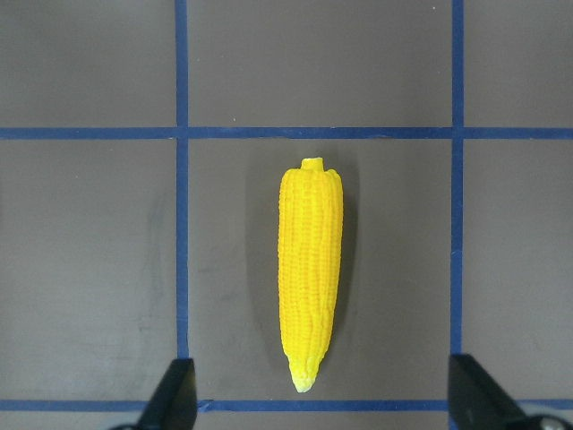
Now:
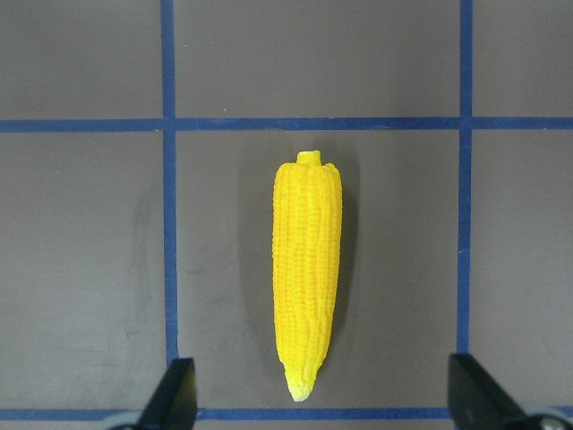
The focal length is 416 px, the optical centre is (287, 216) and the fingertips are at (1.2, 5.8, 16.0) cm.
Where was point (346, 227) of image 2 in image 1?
[347, 228]
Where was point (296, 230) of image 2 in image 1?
[301, 231]
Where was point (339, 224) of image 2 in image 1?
[340, 225]
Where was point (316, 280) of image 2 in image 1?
[319, 277]
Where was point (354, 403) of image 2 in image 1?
[354, 395]
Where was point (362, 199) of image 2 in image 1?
[361, 203]
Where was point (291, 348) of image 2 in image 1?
[295, 341]
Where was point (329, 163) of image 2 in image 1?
[331, 169]
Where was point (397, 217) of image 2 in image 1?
[394, 220]
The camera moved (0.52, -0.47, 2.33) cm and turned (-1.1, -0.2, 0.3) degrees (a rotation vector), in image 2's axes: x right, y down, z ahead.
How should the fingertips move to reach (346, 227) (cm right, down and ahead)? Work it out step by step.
In image 1: (347, 228)
Lens distortion: small
With the camera's turn undone = (347, 228) rotated by (1.1, 0.2, -0.3) degrees = (349, 220)
Shift in y = 220 - 227 = -7 px, too small to triangulate
Estimated depth ≈ 33.3 cm
Right of the camera = (x - centre x) * depth / focal length = (346 - 287) * 33.3 / 416 = 4.7 cm
Down from the camera = (y - centre y) * depth / focal length = (227 - 216) * 33.3 / 416 = 0.9 cm
From the fingertips = (right, down, depth) - fingertips = (4.7, 0.9, 33.3) - (1.2, 5.8, 16.0) = (3.5, -4.9, 17.3) cm
Between the fingers? no
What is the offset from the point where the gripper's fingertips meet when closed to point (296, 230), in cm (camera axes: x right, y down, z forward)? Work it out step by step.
In image 1: (301, 231)
Lens distortion: small
With the camera's turn undone = (301, 231) rotated by (1.1, 0.2, -0.3) degrees = (303, 223)
Shift in x = 303 - 296 = 7 px, too small to triangulate
Estimated depth ≈ 28.8 cm
Right of the camera = (x - centre x) * depth / focal length = (296 - 287) * 28.8 / 416 = 0.6 cm
Down from the camera = (y - centre y) * depth / focal length = (230 - 216) * 28.8 / 416 = 1.0 cm
From the fingertips = (right, down, depth) - fingertips = (0.6, 1.0, 28.8) - (1.2, 5.8, 16.0) = (-0.6, -4.8, 12.8) cm
Between the fingers? no
